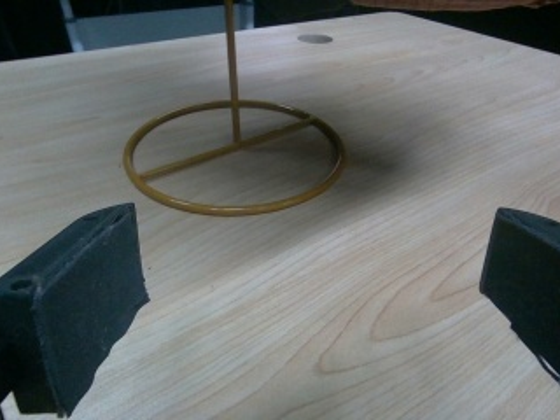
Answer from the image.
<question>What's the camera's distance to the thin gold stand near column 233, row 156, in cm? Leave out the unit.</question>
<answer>27.8</answer>
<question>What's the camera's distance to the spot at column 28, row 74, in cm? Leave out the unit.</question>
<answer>39.8</answer>
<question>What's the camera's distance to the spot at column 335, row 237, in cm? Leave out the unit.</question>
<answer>21.3</answer>
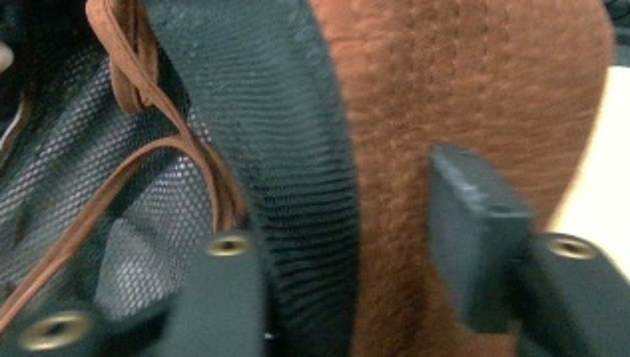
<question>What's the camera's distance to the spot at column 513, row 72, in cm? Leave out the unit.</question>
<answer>9.7</answer>
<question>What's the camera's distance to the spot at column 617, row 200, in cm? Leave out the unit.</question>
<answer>31.6</answer>
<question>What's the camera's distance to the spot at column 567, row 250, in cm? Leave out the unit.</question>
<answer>6.9</answer>
